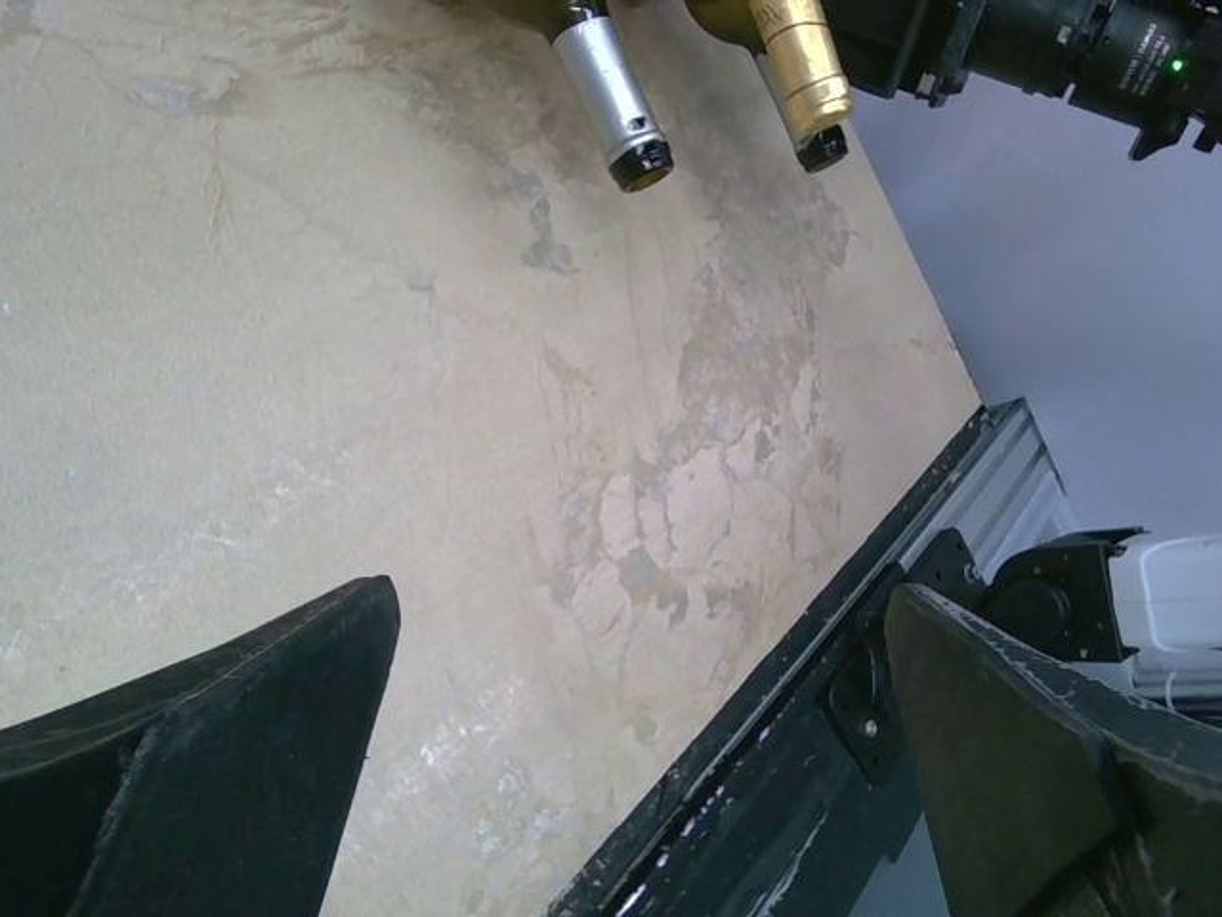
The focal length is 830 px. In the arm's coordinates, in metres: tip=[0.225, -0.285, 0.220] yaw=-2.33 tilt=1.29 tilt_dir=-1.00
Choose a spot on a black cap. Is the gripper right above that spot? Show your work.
Black cap: pixel (644, 163)
Going straight down, the gripper lands at: (287, 683)
Error right in the picture ≈ 0.081 m
Error up in the picture ≈ 0.218 m
Picture right, in the arm's axes = (cos(yaw), sin(yaw)) = (cos(-2.33), sin(-2.33)) = (-0.688, -0.725)
Picture up, in the arm's axes = (-sin(yaw), cos(yaw)) = (0.725, -0.688)
Move = error right · picture right + error up · picture up = 0.081 · (-0.688, -0.725) + 0.218 · (0.725, -0.688) = (0.102, -0.209) m
New position = tip + move = (0.225, -0.285) + (0.102, -0.209) = (0.327, -0.494) m
Distance to move = √(0.102² + (-0.209)²) = 0.233 m
Lined up (within 0.02 m)? 0.233 ≥ 0.02, so no
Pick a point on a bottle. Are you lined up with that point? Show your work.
Bottle: pixel (589, 56)
Going straight down, the gripper lands at: (287, 683)
Error right in the picture ≈ 0.050 m
Error up in the picture ≈ 0.255 m
Picture right, in the arm's axes = (cos(yaw), sin(yaw)) = (cos(-2.33), sin(-2.33)) = (-0.688, -0.725)
Picture up, in the arm's axes = (-sin(yaw), cos(yaw)) = (0.725, -0.688)
Move = error right · picture right + error up · picture up = 0.050 · (-0.688, -0.725) + 0.255 · (0.725, -0.688) = (0.150, -0.212) m
New position = tip + move = (0.225, -0.285) + (0.150, -0.212) = (0.375, -0.497) m
Distance to move = √(0.150² + (-0.212)²) = 0.260 m
Lined up (within 0.02 m)? 0.260 ≥ 0.02, so no
